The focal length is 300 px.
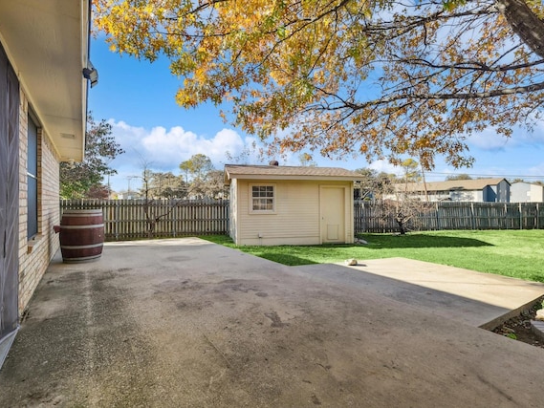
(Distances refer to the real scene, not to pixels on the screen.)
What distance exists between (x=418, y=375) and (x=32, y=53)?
4.14 metres

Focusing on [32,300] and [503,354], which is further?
[32,300]

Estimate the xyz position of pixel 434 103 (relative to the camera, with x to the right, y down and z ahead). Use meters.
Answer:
(2.97, -1.84, 5.49)

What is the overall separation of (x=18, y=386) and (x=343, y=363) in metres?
2.11

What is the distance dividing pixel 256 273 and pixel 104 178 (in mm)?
15852

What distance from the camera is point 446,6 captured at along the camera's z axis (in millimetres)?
2869

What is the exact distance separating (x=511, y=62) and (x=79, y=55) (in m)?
6.22

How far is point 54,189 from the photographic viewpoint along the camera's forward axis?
7.02 metres

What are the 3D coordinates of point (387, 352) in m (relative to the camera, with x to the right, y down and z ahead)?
(0.91, 1.16, 2.34)

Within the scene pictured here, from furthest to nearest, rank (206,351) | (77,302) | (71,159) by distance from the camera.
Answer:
1. (71,159)
2. (77,302)
3. (206,351)

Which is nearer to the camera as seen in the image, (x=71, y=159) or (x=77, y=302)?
(x=77, y=302)

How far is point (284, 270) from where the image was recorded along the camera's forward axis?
5.24 m

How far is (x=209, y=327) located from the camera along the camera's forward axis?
2.78 m

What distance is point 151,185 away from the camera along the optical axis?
29909 mm

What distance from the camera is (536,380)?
6.57ft

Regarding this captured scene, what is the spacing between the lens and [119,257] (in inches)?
258

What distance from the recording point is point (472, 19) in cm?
503

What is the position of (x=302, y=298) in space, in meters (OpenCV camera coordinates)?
(0.38, 1.17, 3.69)

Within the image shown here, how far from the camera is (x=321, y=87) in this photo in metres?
5.51

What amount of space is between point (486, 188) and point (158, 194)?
40.4m

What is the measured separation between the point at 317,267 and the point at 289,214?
5065 millimetres

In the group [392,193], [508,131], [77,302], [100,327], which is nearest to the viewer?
[100,327]
